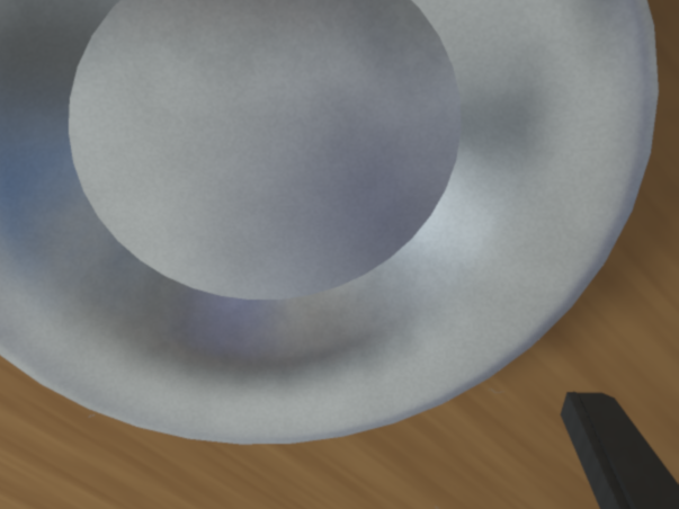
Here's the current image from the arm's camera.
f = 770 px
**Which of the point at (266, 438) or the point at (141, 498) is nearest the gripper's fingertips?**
the point at (266, 438)

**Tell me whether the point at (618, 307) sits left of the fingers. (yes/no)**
no

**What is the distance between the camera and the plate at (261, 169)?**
16.5cm

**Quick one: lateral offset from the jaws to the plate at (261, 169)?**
0.9cm right

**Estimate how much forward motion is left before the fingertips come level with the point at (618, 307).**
7.3cm

